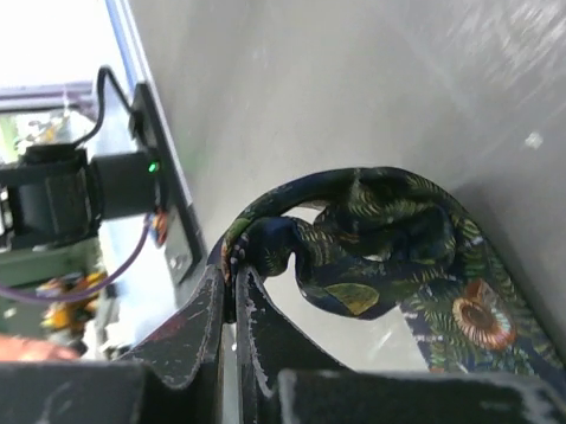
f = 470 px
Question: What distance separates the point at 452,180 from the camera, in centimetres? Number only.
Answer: 15.1

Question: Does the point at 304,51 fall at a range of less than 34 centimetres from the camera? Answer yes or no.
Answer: Yes

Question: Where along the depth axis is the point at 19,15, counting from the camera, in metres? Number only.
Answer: 0.587

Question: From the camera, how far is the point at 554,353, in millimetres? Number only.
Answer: 128

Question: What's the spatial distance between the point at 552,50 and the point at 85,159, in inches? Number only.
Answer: 14.2

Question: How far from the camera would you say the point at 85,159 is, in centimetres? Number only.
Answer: 38.9

